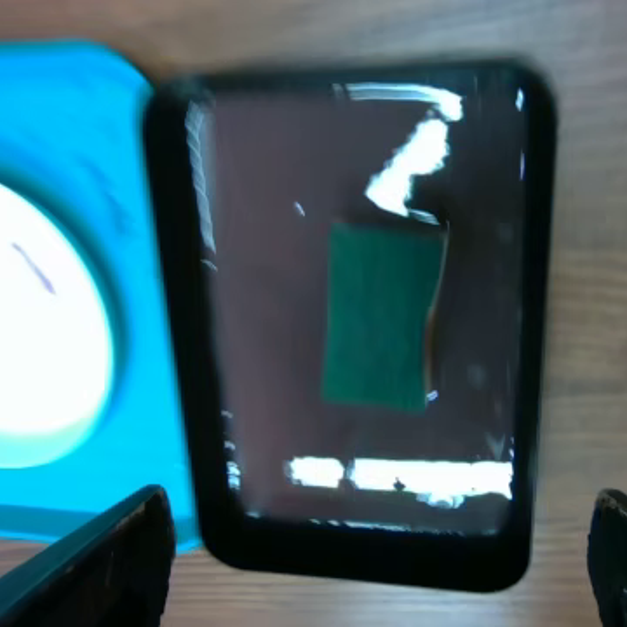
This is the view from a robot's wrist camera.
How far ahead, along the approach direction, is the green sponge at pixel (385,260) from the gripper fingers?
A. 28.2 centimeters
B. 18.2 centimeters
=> B
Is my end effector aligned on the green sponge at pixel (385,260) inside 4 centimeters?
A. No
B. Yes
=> B
